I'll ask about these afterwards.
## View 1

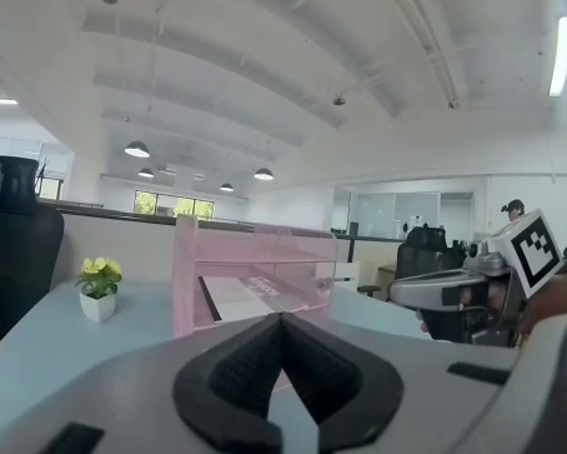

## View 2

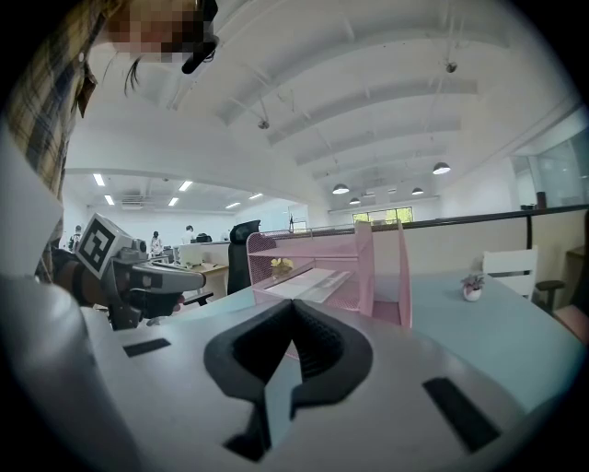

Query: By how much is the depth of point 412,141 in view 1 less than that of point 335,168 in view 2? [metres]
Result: 1.75 m
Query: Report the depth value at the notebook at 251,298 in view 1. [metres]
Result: Around 0.31 m
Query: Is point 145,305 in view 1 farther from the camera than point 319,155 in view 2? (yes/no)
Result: No
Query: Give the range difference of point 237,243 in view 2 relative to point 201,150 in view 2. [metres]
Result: Around -1.03 m
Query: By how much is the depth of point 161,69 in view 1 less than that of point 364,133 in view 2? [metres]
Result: 0.73 m
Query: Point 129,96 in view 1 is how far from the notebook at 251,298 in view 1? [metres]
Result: Around 4.88 m
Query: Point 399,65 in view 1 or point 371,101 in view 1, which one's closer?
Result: Point 399,65 in view 1
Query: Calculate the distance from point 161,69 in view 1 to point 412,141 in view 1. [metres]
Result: Around 4.72 m
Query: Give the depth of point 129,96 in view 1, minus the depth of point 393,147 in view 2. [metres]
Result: -0.56 m
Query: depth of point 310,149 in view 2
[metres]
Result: Around 3.85 m
